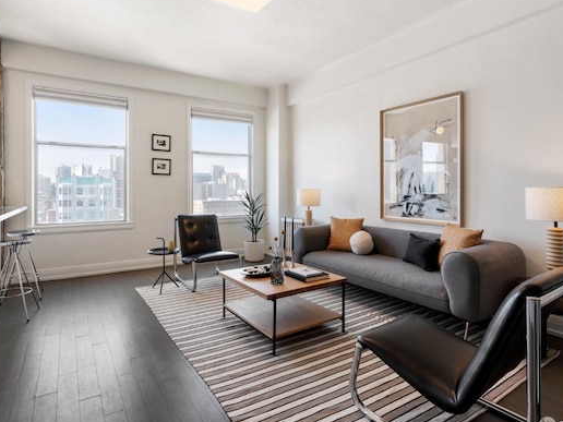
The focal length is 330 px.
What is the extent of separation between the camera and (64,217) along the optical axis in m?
4.42

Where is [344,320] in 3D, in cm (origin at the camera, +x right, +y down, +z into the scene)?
(51, 90, 277)

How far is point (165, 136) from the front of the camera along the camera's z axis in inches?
200

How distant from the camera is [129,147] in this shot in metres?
4.80

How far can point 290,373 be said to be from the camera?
2.16m

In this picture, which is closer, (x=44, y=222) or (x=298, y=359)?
(x=298, y=359)

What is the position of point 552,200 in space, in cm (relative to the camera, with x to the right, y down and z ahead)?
(191, -8, 247)

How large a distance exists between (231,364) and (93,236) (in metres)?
3.36

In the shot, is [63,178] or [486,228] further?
[63,178]

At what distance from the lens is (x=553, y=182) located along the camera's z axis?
9.40 feet

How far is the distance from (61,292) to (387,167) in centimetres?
415

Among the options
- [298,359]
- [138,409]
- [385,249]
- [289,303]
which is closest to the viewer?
[138,409]

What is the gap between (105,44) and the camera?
4.03 m

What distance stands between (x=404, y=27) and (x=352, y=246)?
8.22 feet

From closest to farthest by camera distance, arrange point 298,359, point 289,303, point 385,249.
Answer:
point 298,359
point 289,303
point 385,249

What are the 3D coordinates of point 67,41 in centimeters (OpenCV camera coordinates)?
(-266, -210, 397)

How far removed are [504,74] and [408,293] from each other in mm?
2167

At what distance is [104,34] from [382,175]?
12.2 feet

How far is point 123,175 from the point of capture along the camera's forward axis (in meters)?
4.83

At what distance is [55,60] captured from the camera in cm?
417

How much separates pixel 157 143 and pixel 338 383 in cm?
427

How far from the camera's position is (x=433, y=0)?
323 cm

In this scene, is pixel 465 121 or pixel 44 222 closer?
pixel 465 121
